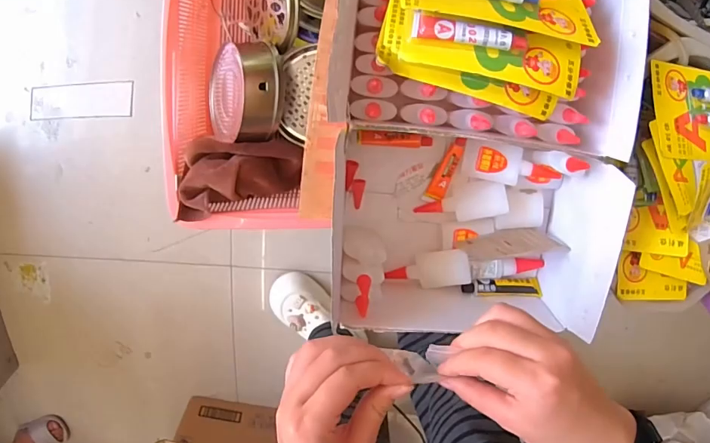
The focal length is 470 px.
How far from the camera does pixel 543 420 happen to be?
224mm

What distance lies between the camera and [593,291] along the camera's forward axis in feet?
1.344

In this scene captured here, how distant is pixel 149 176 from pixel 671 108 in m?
0.943

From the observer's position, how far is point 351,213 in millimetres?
506

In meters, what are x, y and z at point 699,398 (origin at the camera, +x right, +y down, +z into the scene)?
(1.198, 0.574, 1.200)

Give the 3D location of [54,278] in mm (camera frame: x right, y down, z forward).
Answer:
(-769, 112, 998)

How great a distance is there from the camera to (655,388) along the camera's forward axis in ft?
3.853

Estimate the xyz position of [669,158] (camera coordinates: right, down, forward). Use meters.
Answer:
(0.299, -0.073, 0.374)

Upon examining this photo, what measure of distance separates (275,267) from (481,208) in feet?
2.042

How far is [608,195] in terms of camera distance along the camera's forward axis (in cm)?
39.8

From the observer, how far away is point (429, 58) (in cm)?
33.3

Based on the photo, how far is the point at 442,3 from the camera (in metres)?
0.312

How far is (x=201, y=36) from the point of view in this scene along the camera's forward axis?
2.073 feet

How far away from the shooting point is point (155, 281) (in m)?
1.019

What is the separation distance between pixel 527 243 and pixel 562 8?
9.56 inches

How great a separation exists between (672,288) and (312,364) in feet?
1.382
